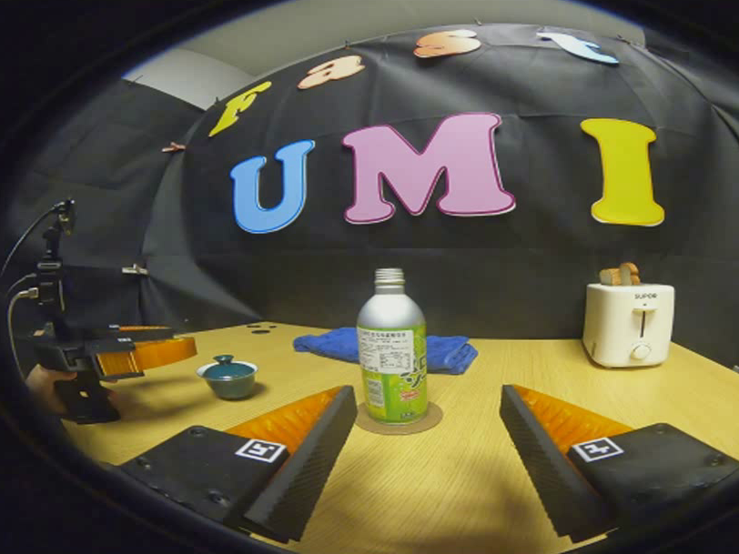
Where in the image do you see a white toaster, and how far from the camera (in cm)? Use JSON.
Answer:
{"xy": [628, 322], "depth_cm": 27.1}

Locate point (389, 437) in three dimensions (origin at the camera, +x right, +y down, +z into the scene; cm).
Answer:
(1.1, 16.8, 23.3)

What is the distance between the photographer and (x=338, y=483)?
16.3cm

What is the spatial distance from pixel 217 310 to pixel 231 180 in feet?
1.41

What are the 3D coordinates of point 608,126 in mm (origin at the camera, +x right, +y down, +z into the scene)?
(458, -364, 361)

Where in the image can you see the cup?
(228, 377)

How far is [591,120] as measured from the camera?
14.86 inches

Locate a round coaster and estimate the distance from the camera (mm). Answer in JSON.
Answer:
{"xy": [403, 428], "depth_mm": 243}

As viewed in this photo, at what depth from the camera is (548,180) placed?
17.59 inches

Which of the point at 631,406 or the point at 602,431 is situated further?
the point at 631,406

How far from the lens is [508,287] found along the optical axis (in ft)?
1.70

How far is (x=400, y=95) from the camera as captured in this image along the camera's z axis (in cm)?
55.3

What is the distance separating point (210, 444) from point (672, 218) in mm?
727

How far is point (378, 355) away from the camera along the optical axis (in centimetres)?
25.5

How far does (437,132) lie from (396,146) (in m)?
0.10

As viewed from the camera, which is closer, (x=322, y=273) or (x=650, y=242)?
(x=650, y=242)

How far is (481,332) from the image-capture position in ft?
1.82

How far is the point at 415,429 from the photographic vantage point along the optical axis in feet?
0.79

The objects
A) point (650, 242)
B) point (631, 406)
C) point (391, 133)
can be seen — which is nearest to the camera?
point (631, 406)

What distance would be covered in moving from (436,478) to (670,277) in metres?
0.61
